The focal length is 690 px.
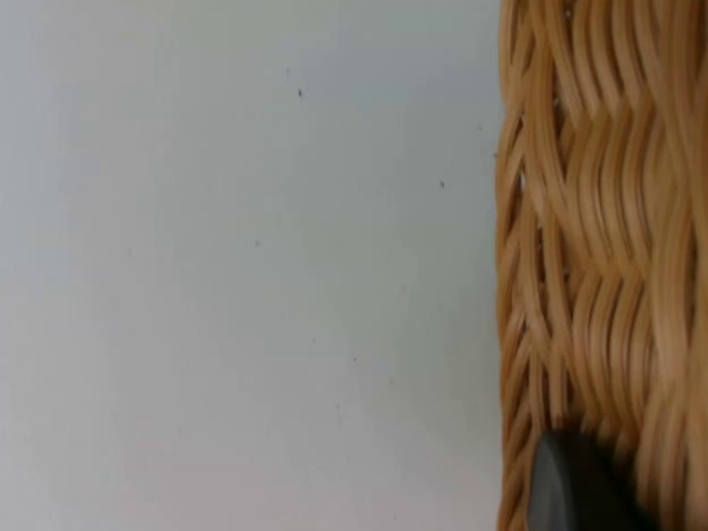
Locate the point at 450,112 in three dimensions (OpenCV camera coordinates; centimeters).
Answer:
(3.0, -4.7, 21.7)

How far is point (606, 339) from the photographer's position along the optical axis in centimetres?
10.5

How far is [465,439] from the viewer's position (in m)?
0.212

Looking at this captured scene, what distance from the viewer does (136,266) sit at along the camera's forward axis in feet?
0.616

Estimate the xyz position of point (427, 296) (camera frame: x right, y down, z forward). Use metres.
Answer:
(0.023, 0.009, 0.213)

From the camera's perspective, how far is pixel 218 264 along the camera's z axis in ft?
0.638

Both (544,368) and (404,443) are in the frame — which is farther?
(404,443)

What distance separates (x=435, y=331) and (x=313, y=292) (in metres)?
0.040

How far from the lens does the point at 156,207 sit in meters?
0.191

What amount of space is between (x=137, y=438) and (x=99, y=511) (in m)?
0.020

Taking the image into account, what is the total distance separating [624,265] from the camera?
0.103m

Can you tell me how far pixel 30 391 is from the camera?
0.580 feet

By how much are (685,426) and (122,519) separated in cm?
14.5

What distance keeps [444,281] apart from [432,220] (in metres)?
0.019

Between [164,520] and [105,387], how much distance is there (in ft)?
0.126

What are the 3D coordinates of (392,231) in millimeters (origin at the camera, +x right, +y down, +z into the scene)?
(12, -10, 211)

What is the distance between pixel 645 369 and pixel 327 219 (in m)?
0.122

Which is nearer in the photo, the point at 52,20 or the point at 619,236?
the point at 619,236

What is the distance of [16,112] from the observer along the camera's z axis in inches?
7.17

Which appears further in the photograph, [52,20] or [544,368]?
[52,20]

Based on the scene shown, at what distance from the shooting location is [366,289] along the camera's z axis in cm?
20.7
